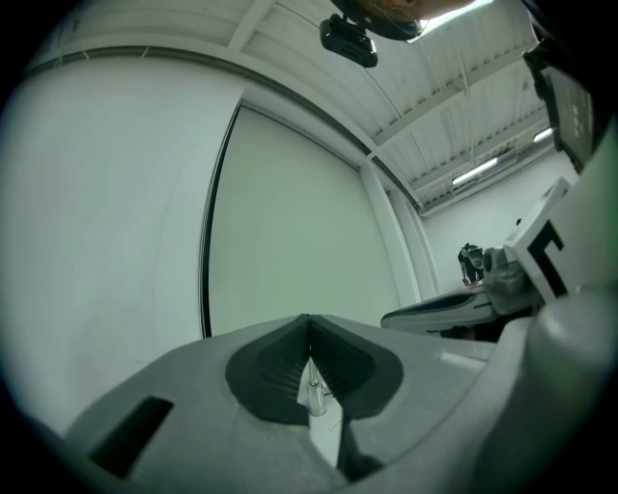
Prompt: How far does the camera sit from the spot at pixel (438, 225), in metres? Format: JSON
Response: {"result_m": 3.327}

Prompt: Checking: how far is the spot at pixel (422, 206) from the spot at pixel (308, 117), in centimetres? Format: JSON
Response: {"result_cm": 398.6}

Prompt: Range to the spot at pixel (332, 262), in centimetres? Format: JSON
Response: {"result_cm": 82.7}

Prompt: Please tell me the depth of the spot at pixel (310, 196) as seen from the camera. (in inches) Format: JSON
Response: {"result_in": 36.0}

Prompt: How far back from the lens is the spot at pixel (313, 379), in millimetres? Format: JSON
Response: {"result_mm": 305}

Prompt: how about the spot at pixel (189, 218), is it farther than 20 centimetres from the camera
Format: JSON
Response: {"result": true}

